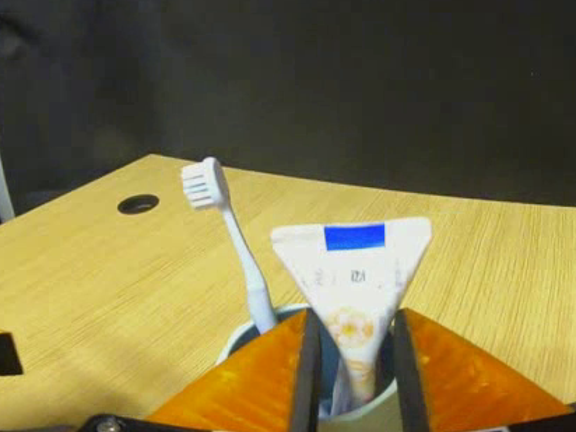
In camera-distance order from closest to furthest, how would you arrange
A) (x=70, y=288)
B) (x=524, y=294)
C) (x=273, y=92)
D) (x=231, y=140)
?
(x=524, y=294) < (x=70, y=288) < (x=273, y=92) < (x=231, y=140)

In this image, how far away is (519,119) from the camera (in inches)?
14.75

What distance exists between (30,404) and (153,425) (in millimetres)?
310

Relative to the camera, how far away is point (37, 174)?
2.190ft

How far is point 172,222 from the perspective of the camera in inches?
20.62

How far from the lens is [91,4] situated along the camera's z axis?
0.504 m

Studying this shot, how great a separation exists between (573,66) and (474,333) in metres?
0.271

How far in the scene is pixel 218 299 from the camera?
1.291 ft

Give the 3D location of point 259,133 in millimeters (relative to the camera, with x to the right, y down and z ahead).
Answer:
(-38, -118, 562)

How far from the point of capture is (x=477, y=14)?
0.330 m

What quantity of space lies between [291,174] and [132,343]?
1.059 ft

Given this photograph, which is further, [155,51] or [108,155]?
[108,155]

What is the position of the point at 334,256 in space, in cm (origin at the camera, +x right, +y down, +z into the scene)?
(1.6, 1.7, 15.8)

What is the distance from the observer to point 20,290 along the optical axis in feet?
1.517

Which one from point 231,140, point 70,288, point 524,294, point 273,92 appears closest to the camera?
point 524,294

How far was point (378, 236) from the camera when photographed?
0.158m

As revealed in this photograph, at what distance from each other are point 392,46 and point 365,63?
3.7 cm

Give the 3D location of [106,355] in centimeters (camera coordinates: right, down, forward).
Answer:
(-15.6, 14.3, 34.7)

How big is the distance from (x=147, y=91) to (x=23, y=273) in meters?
0.329

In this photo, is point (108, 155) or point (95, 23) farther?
point (108, 155)

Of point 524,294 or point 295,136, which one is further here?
point 295,136

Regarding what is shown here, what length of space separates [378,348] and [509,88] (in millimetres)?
332

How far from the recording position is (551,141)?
371 mm
